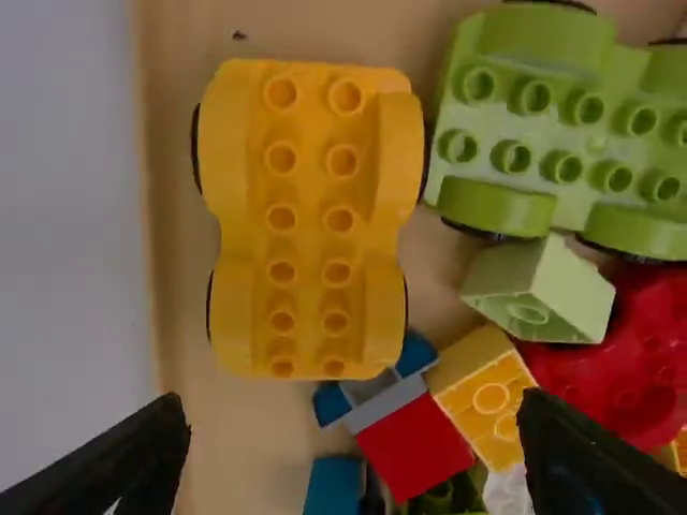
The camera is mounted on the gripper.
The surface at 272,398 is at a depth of 170 millimeters.
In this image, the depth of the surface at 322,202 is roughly 113 millimeters.
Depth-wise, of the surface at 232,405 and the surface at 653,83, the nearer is the surface at 653,83.
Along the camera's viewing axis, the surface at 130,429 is 73 millimeters out.
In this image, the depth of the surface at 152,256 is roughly 144 millimeters.
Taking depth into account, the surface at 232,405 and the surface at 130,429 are 101 millimeters apart.
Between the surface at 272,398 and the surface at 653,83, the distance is 164 millimeters.
